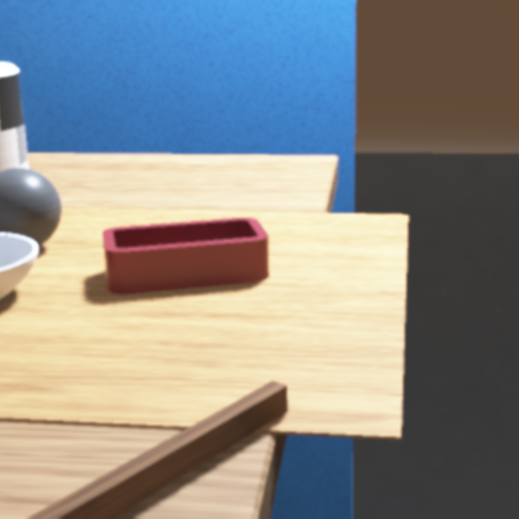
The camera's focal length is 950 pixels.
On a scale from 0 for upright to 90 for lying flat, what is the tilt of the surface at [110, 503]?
0°.
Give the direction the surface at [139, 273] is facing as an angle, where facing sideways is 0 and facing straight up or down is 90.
0°.
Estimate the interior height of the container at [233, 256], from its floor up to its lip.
2.0 centimeters.
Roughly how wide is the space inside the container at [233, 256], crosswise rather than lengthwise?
4.0 centimeters.
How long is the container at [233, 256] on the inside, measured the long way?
8.7 centimeters.
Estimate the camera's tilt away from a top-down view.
71°.
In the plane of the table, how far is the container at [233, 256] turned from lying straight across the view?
12°.
